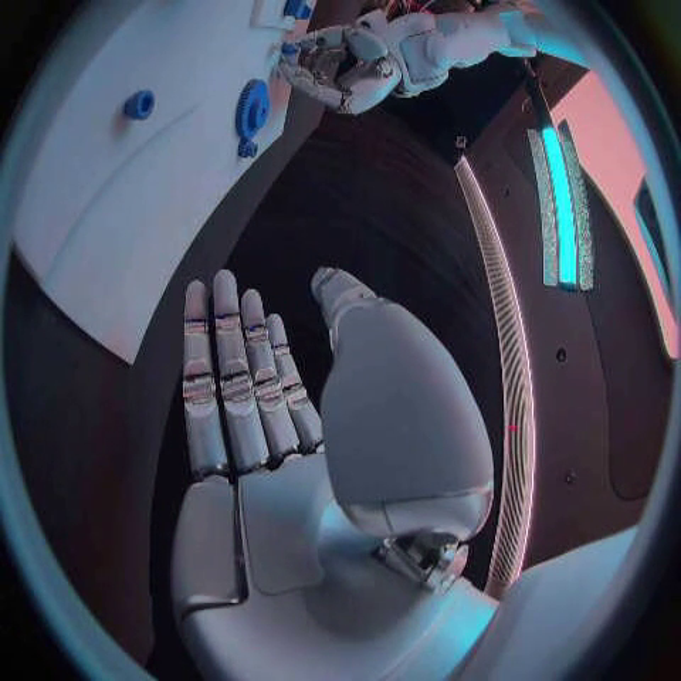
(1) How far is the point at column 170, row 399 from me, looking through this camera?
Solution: Looks like 0.218 meters.
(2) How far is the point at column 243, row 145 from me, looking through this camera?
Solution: Looks like 0.176 meters.
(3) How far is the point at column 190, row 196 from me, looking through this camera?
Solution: Looks like 0.135 meters.
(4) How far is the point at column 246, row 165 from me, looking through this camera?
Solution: Looks like 0.217 meters.
